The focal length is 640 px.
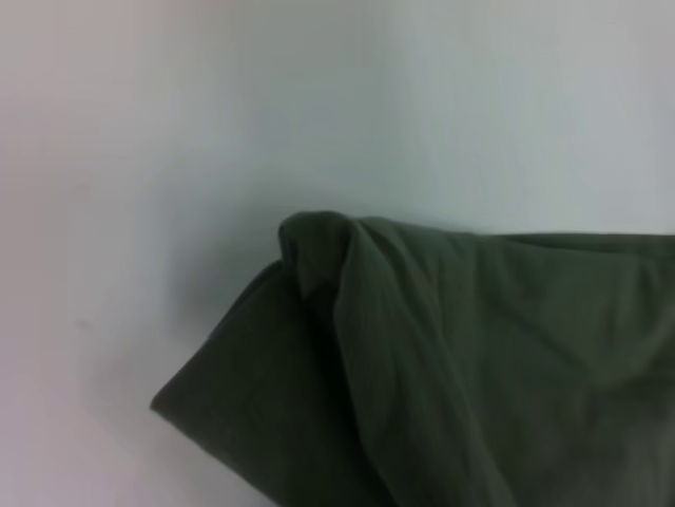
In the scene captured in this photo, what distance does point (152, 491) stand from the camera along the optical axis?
209mm

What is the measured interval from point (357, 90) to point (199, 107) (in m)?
0.078

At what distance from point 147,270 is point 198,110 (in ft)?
0.215

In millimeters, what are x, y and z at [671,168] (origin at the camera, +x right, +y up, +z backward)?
(227, 60, -433)

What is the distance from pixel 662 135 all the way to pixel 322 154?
28.2cm

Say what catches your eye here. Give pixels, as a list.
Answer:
- ridge [338, 264]

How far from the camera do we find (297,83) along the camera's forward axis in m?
0.272

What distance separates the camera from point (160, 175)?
23.0 cm

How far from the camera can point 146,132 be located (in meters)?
0.230

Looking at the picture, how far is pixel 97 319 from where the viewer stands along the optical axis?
21.0 cm

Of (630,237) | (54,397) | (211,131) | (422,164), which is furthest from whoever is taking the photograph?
(630,237)

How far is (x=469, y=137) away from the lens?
326mm

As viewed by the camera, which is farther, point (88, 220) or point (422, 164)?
point (422, 164)

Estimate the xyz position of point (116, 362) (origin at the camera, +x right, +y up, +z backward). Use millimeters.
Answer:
(-70, -34, -211)

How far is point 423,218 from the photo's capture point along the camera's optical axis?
297 millimetres

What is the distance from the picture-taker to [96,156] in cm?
21.9

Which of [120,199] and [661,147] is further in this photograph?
[661,147]

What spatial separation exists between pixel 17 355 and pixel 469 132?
0.230m
